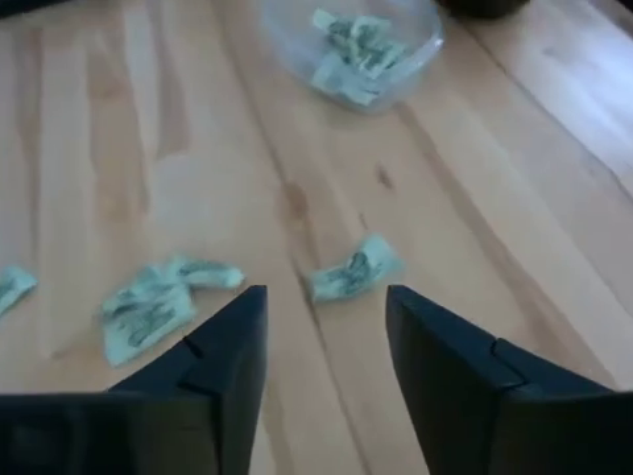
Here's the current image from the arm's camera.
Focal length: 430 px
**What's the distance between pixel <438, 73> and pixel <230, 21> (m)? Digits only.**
0.217

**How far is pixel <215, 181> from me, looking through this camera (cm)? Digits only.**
32.7

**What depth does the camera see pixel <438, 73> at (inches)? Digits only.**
14.6

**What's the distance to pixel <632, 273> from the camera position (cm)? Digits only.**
27.0

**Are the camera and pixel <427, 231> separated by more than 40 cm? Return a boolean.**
False

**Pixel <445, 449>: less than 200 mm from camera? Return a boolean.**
True

